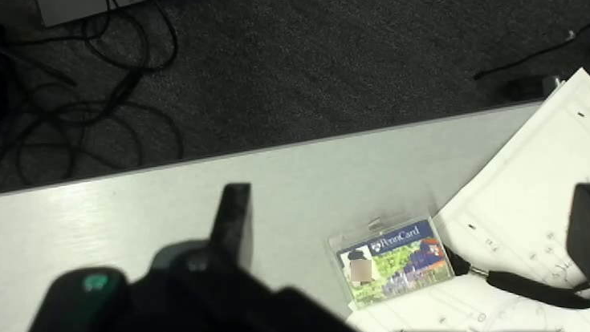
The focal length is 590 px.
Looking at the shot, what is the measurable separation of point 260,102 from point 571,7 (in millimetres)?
661

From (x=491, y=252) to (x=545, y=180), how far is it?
77mm

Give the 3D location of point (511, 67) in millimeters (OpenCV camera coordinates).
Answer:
(445, -202, 1199)

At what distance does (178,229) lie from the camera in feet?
1.709

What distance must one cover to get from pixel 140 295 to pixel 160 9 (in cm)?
112.8

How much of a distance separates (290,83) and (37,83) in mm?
541

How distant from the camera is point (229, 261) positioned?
120mm

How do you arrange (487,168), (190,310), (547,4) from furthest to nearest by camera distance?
(547,4)
(487,168)
(190,310)

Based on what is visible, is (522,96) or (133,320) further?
(522,96)

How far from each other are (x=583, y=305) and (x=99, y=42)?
1.039 m

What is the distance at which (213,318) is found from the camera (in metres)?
0.102

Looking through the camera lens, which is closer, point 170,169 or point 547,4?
point 170,169

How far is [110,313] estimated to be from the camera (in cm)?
10.2

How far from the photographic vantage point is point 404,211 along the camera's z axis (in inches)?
20.17

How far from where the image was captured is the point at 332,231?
51.7 centimetres

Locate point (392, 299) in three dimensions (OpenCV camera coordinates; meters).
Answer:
(0.085, 0.115, 0.519)

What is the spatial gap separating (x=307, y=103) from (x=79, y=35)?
19.65 inches

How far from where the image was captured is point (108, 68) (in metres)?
1.229

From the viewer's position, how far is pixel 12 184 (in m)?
1.308

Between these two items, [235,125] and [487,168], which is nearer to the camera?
[487,168]

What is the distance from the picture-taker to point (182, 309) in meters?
0.111

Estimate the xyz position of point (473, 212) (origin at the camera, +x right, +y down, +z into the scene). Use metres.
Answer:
(0.152, 0.040, 0.508)

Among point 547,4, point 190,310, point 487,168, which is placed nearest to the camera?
point 190,310
